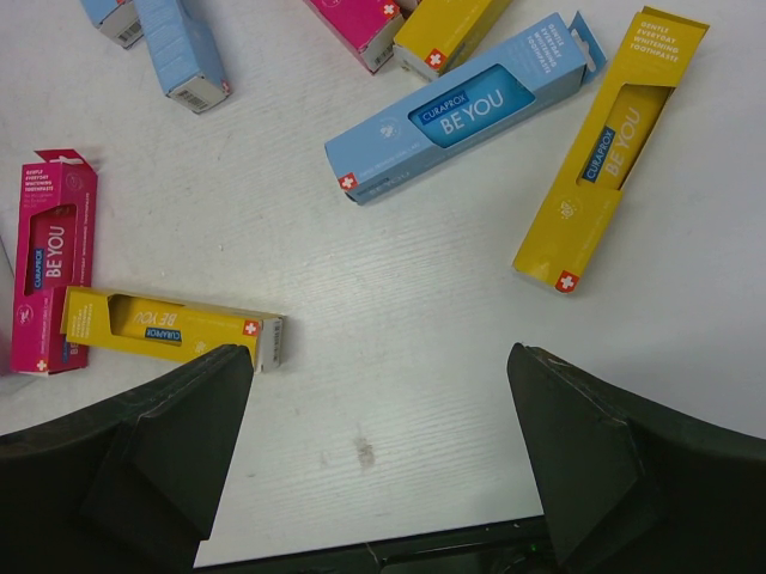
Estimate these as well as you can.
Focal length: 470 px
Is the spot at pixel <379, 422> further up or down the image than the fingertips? down
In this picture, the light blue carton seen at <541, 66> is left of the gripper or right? right
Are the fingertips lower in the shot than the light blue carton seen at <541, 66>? yes
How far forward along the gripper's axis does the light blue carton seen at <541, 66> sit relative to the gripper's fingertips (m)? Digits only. 0.183
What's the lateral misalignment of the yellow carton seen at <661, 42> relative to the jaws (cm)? right by 15.2
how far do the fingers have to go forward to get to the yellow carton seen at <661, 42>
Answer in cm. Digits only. 17.7
